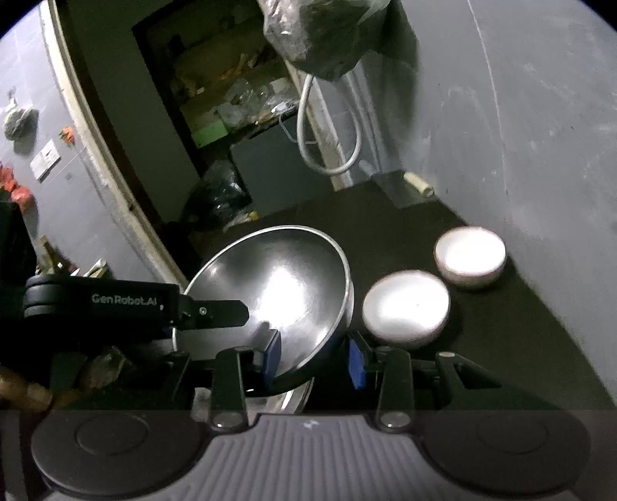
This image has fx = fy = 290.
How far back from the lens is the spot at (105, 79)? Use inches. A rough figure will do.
42 inches

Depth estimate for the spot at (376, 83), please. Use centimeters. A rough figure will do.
50 centimeters

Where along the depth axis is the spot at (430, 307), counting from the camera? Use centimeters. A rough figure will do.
27 centimeters

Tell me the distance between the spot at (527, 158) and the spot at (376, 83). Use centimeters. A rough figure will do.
43 centimeters

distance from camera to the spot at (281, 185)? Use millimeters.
1232 millimeters

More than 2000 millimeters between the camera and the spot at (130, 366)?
nope

